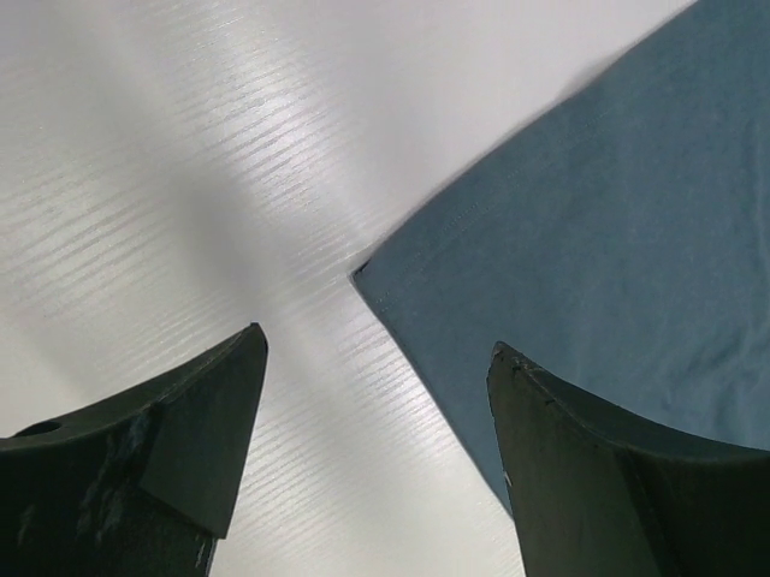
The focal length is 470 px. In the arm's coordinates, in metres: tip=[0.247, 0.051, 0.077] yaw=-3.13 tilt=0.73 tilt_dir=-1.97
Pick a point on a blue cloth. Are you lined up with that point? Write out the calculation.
Blue cloth: at (603, 245)
Spot straight below the gripper: (326, 308)
Gap right in the image ≈ 0.145 m
Gap up in the image ≈ 0.021 m
Image right, in the arm's axes = (cos(yaw), sin(yaw)) = (cos(-3.13), sin(-3.13)) = (-1.000, -0.012)
Image up, in the arm's axes = (-sin(yaw), cos(yaw)) = (0.012, -1.000)
Move = gap right · image right + gap up · image up = 0.145 · (-1.000, -0.012) + 0.021 · (0.012, -1.000) = (-0.145, -0.023) m
Goal = tip + move = (0.247, 0.051) + (-0.145, -0.023) = (0.102, 0.028) m
Length of the move = √((-0.145)² + (-0.023)²) = 0.147 m
Lined up (within 0.02 m)? 0.147 ≥ 0.02, so no
